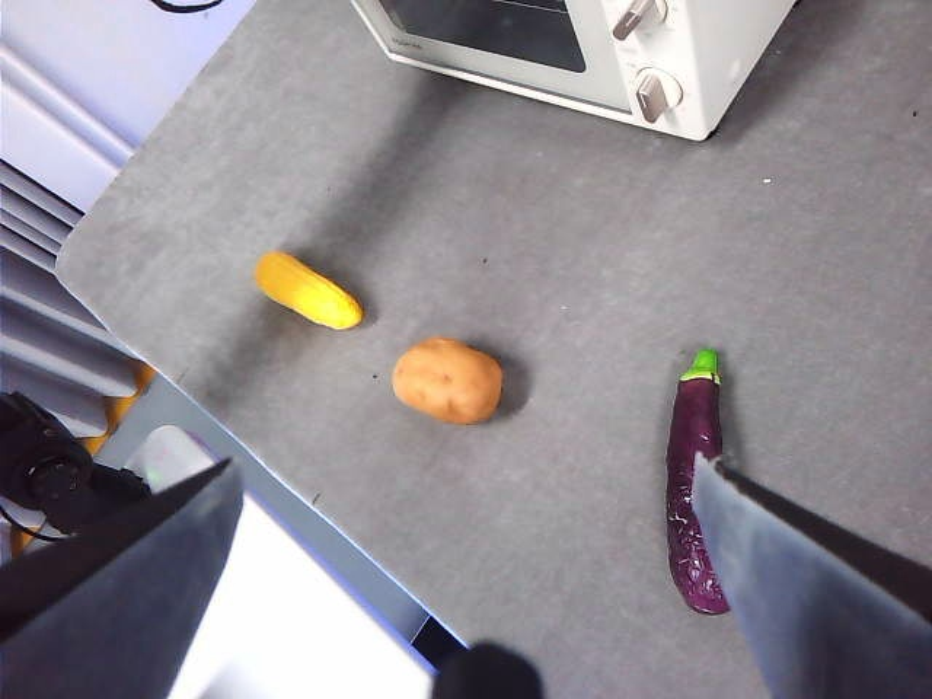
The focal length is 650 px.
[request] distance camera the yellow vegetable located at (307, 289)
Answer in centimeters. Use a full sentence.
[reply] The range from the camera to the yellow vegetable located at (307, 289) is 59.1 cm.
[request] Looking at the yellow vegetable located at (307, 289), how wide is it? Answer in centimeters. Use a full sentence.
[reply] The span of the yellow vegetable located at (307, 289) from edge to edge is 4.2 cm.
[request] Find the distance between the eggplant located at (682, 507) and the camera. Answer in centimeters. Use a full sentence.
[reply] From the lens, the eggplant located at (682, 507) is about 40.0 cm away.
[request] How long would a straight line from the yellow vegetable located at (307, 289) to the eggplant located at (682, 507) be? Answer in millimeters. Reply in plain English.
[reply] Straight-line distance, the yellow vegetable located at (307, 289) to the eggplant located at (682, 507): 368 mm.
